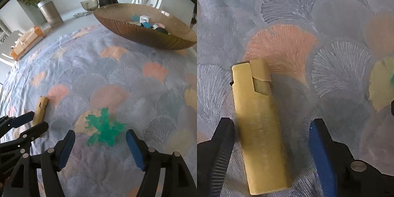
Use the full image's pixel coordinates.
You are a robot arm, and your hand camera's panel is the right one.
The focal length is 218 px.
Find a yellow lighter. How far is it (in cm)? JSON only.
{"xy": [262, 126], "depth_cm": 11.6}
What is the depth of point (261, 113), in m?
0.119
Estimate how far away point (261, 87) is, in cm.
12.5
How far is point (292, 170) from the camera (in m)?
0.118
